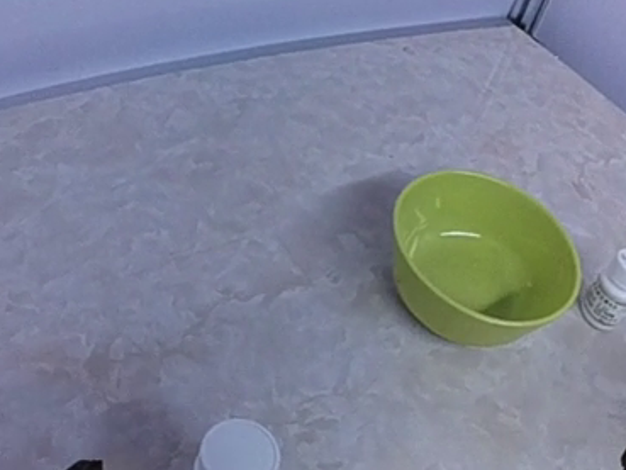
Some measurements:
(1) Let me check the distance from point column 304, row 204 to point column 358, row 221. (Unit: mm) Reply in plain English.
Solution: The real-world distance between point column 304, row 204 and point column 358, row 221 is approximately 36 millimetres.
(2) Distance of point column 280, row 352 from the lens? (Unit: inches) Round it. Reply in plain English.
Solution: The range from the camera to point column 280, row 352 is 12 inches.
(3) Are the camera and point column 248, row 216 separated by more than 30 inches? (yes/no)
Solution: no
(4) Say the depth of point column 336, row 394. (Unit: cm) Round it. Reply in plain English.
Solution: From the viewpoint of this photo, point column 336, row 394 is 30 centimetres away.
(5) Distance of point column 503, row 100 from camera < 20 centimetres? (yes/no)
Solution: no
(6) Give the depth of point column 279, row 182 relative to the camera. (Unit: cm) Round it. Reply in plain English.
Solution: The camera is separated from point column 279, row 182 by 39 centimetres.
